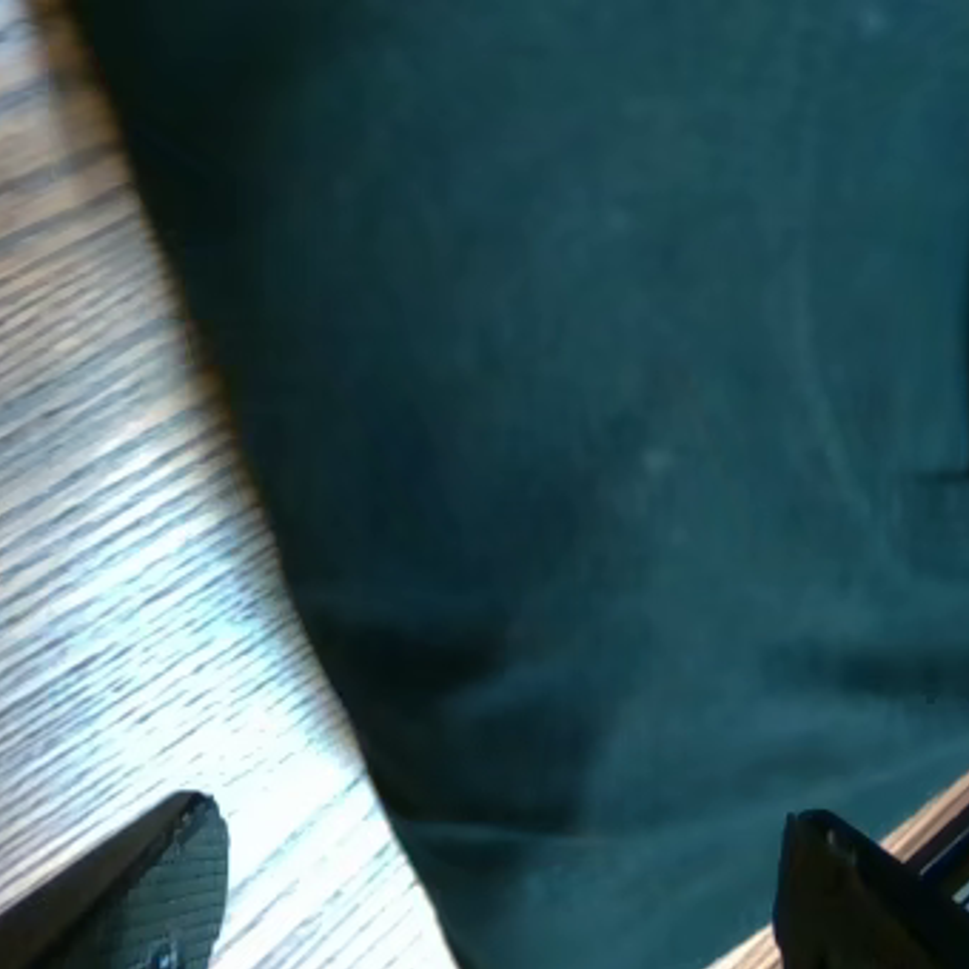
Aligning the claw with the black cloth at <639, 260> in the gripper's frame takes 2.5 centimetres to the right and 3.9 centimetres up.
The along-axis distance from the fingertips to the black cloth at <639, 260> works out to 10.4 centimetres.
